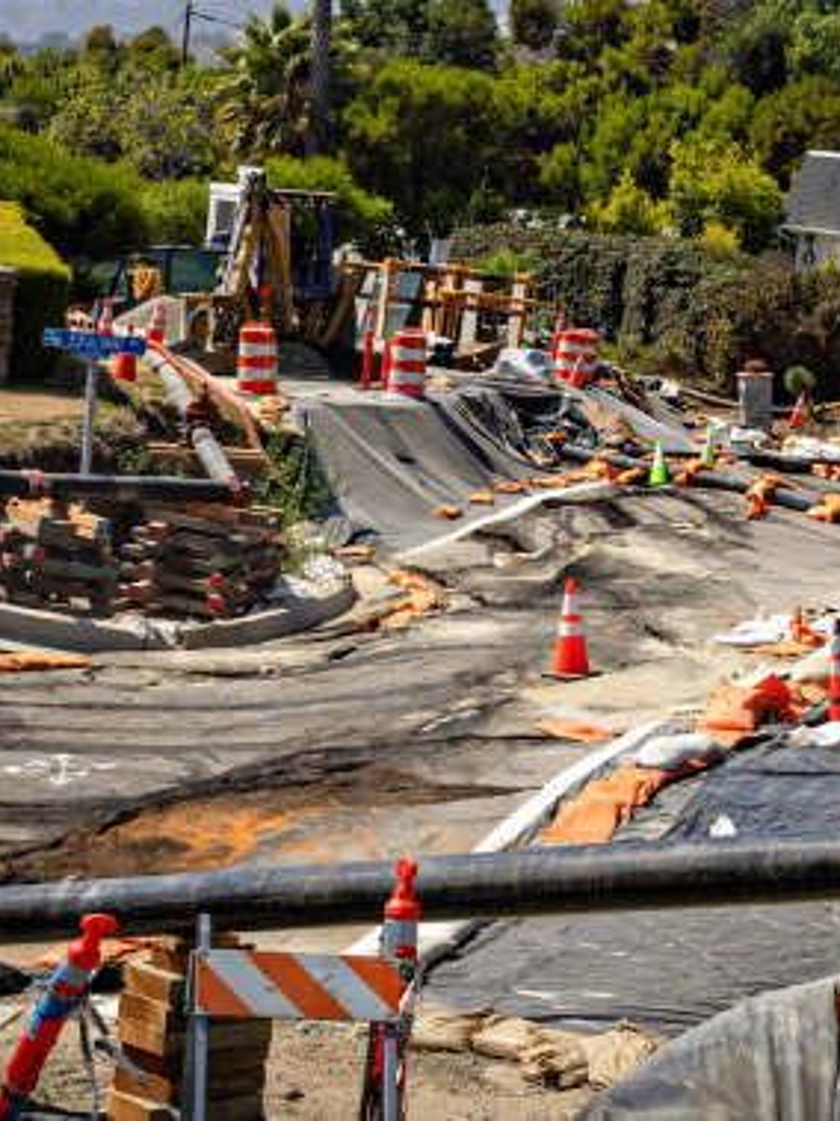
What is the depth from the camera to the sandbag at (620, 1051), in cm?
754.7
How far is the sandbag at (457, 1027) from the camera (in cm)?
773.8
